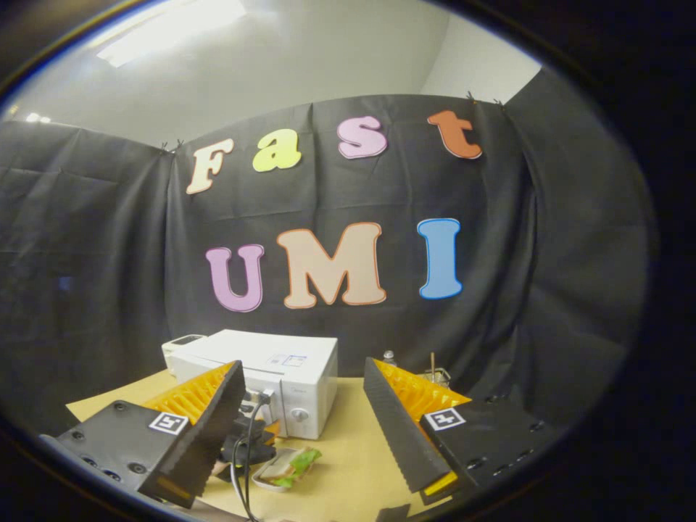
Okay, pixel (312, 427) versus pixel (306, 158): which one's closer to the camera? Tell me briefly. Pixel (312, 427), it seems.
Okay, pixel (268, 349) versus pixel (405, 343): which one's closer to the camera? Tell me briefly. Pixel (268, 349), it seems.
Okay, pixel (162, 193) versus pixel (119, 334): which one's closer to the camera? Tell me briefly. Pixel (119, 334), it seems.
distance from pixel (268, 349) to pixel (119, 334)? Tell me briefly. About 76.1 centimeters apart.
how far pixel (162, 193) from pixel (248, 196)
Tell me briefly. Approximately 55.2 centimeters.
Q: distance between pixel (306, 158) and pixel (405, 343)? Tell me briefly. Just about 88.2 centimeters.
